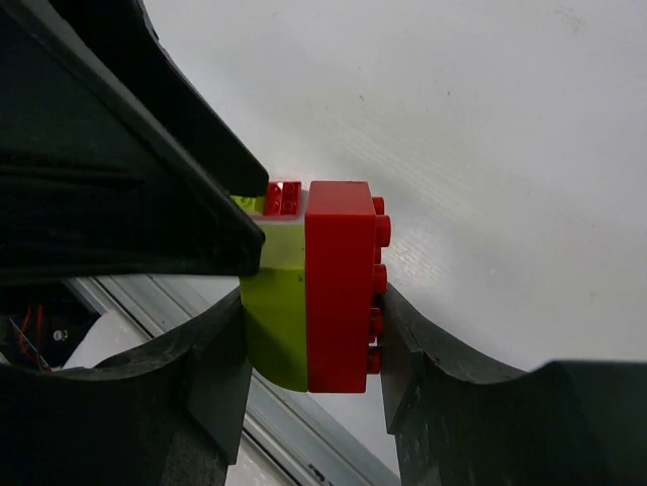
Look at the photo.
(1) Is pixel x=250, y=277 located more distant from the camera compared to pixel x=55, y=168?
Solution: Yep.
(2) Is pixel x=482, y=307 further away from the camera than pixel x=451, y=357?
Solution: Yep.
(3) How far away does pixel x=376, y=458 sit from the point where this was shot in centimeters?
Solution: Approximately 30.8 centimeters.
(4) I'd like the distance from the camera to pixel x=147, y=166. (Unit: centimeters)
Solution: Approximately 9.3 centimeters.
